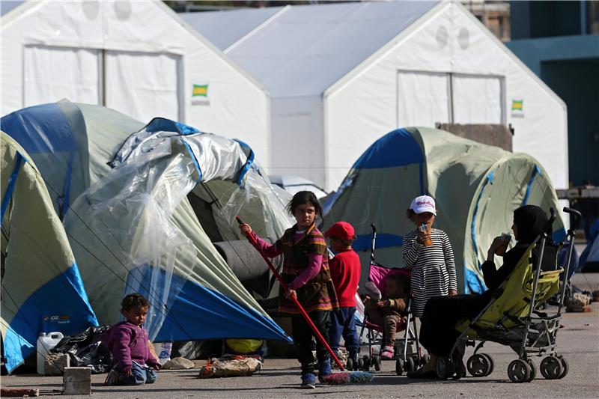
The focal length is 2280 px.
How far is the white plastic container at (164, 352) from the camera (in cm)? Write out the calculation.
Edges: (162, 342), (162, 365)
True size ≈ 19.8 cm
Size in the image = 365 − 342 = 23 px
Distance from the camera = focal length × true size ÷ size in the image = 2280 × 19.8 ÷ 23 = 1962.8 cm
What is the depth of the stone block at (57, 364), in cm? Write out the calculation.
Edges: (44, 364), (70, 364)
True size ≈ 20.6 cm
Size in the image = 70 − 44 = 26 px
Distance from the camera = focal length × true size ÷ size in the image = 2280 × 20.6 ÷ 26 = 1806.5 cm
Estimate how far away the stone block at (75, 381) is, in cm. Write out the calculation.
Edges: (63, 381), (91, 381)
True size ≈ 19.8 cm
Size in the image = 91 − 63 = 28 px
Distance from the camera = focal length × true size ÷ size in the image = 2280 × 19.8 ÷ 28 = 1612.3 cm
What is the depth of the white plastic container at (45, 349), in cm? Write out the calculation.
Edges: (59, 332), (38, 374)
True size ≈ 38.7 cm
Size in the image = √((59 − 38)² + (374 − 332)²) = 47 px
Distance from the camera = focal length × true size ÷ size in the image = 2280 × 38.7 ÷ 47 = 1877.4 cm
